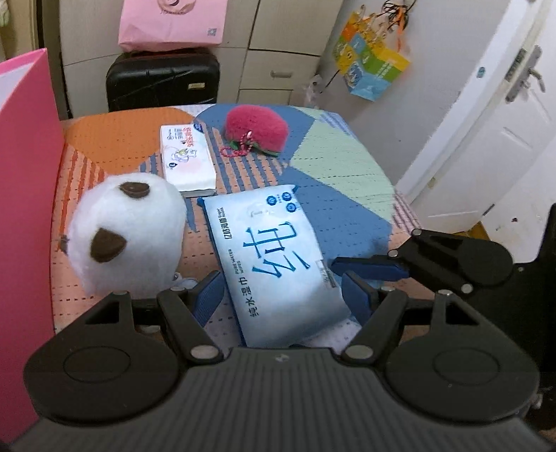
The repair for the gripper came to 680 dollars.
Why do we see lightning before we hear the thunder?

Light travels much faster than sound, so the flash reaches us first.

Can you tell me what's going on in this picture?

A black gripper is positioned around a white and blue bundle on a table with a colourful patterned surface, with a fluffy white toy with dark patches and a few other small items nearby.

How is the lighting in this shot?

Bright and fairly even.

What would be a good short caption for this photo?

Gripper reaching for a white and blue bundle

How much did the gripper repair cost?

The gripper repair cost 680 dollars.

does the fluffy round white panda toy located at (126, 236) exceed 24 cm in distance from the camera
Write 1 for yes and 0 for no.

0

